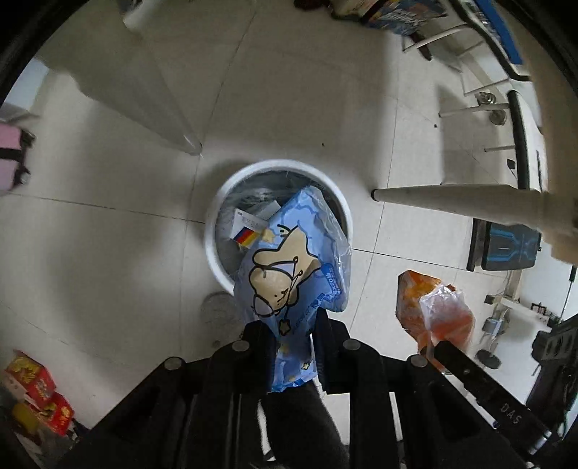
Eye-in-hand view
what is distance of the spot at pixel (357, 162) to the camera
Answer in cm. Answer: It's about 69 cm away.
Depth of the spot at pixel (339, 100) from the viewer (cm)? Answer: It's about 63 cm away.
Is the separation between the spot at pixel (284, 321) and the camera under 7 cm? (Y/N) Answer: N.
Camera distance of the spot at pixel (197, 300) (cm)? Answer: It's 67 cm away.
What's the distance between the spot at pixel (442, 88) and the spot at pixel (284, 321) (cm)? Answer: Looks like 124 cm.
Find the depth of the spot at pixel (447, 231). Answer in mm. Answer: Approximately 880 mm.
